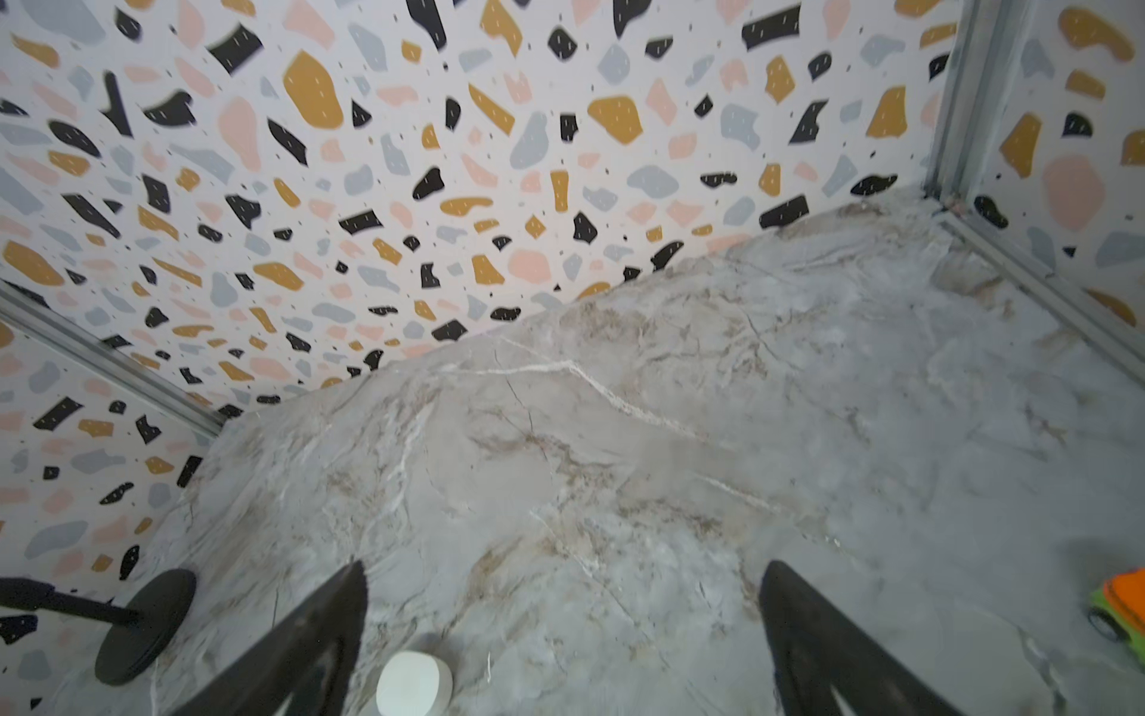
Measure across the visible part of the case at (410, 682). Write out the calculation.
Physical size ≈ 6.3 cm
Opposite edges: (377, 682), (453, 682)
Size in pixels = 453 - 377 = 76 px
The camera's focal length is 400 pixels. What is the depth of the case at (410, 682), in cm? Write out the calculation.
Distance from the camera = focal length · physical size / size in pixels = 400 · 6.3 / 76 = 33.2 cm
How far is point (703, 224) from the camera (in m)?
0.521
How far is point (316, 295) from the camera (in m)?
0.600
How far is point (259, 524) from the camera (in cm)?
53.7
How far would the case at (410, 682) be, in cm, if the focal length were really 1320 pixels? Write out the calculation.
Distance from the camera = focal length · physical size / size in pixels = 1320 · 6.3 / 76 = 109.4 cm
